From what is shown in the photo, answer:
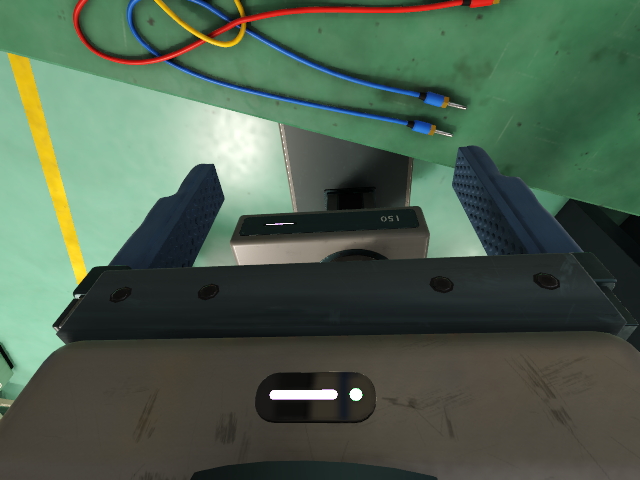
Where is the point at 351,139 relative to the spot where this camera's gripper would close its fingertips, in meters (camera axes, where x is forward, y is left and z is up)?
(0.351, -0.041, 0.121)

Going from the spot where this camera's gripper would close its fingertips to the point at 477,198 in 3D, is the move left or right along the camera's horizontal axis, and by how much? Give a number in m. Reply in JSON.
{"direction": "right", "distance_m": 0.053}

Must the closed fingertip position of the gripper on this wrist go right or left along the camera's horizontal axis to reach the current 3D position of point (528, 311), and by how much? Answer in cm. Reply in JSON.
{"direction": "right", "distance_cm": 3.3}

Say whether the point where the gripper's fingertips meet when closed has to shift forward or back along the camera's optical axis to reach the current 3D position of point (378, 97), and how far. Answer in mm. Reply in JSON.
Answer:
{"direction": "forward", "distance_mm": 311}

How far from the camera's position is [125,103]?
1289 millimetres

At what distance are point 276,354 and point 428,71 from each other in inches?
19.01

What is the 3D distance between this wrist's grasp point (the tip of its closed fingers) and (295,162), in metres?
1.01

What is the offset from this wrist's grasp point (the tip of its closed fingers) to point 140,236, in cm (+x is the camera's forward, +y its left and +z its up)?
(-4.4, 6.8, -3.0)

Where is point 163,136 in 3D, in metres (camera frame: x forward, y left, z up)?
(1.366, 0.631, 0.417)

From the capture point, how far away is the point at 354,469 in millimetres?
42

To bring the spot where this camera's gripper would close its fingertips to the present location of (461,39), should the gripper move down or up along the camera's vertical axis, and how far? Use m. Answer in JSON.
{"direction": "up", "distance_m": 0.220}

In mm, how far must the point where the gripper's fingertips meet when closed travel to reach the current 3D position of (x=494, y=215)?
74

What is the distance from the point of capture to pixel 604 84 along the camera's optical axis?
1.475ft

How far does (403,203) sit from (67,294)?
2024 millimetres

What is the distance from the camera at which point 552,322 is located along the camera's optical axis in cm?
6.1

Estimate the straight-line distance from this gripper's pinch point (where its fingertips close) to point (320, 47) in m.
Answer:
0.35

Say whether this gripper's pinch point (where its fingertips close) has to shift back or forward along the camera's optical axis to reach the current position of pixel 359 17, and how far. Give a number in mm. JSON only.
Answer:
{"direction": "forward", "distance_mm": 254}

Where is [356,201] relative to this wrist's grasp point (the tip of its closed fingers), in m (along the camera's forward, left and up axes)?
(0.980, -0.116, 0.098)

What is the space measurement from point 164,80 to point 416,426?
540mm

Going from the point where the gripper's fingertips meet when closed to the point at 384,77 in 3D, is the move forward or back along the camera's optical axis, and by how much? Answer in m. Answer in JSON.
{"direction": "forward", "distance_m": 0.295}
